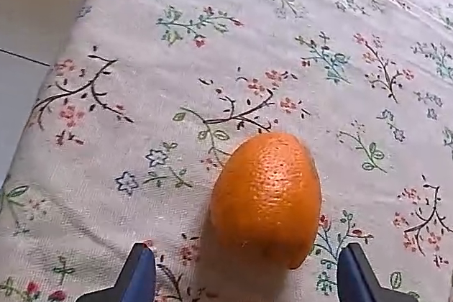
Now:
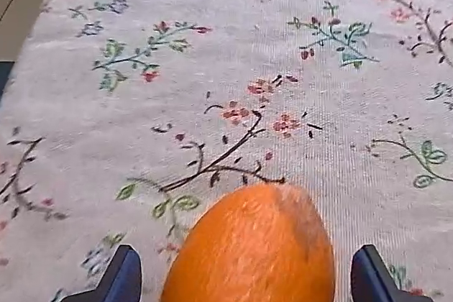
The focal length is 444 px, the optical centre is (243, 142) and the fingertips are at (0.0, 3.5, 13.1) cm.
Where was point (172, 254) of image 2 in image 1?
[211, 166]
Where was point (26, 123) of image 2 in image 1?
[103, 45]
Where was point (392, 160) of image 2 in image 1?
[350, 148]
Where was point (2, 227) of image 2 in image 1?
[79, 116]
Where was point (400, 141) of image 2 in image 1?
[357, 137]
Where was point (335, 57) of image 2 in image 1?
[323, 72]
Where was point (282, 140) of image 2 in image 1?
[285, 114]
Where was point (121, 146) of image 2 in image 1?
[176, 84]
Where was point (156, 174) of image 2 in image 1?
[200, 110]
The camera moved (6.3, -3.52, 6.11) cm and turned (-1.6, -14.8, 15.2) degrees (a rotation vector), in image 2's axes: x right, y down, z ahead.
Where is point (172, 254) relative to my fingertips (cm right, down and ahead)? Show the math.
Same point in image 1: (211, 166)
Lens distortion: small
With the camera's turn undone = (211, 166) rotated by (1.6, 14.8, -15.2) degrees = (331, 146)
Parallax in x = 331 − 172 = 159 px
Pixels from centre = 331 − 243 = 88 px
Depth = (focal length × move right − pixels from centre × move ahead) / parallax = (444 × 6.3 − 88 × 6.11) / 159 = (2797.2 − 537.68) / 159 = 2259.52 / 159 = 14.2 cm
Right of the camera = (x − centre x) × depth / focal length = (172 − 243) × 14.2 / 444 = -2.3 cm
Down from the camera = (y − centre y) × depth / focal length = (254 − 142) × 14.2 / 444 = 3.6 cm
Offset = (right, down, depth) − fingertips = (-2.3, 3.6, 14.2) − (0.0, 3.5, 13.1) = (-2.3, 0.1, 1.1) cm
Between the fingers? maybe
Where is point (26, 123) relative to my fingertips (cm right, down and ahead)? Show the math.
Same point in image 1: (103, 45)
Lens distortion: large, but it mostly cancels out here
With the camera's turn undone = (103, 45) rotated by (1.6, 14.8, -15.2) degrees = (200, 61)
Parallax in x = 200 − 26 = 174 px
Pixels from centre = 200 − 243 = -43 px
Depth = (focal length × move right − pixels from centre × move ahead) / parallax = (444 × 6.3 − (-43) × 6.11) / 174 = (2797.2 − (-262.73)) / 174 = 3059.93 / 174 = 17.6 cm
Right of the camera ≈ -9.4 cm
Down from the camera ≈ -0.8 cm
Offset = (right, down, depth) − fingertips = (-9.4, -0.8, 17.6) − (0.0, 3.5, 13.1) = (-9.4, -4.3, 4.5) cm
Between the fingers? no
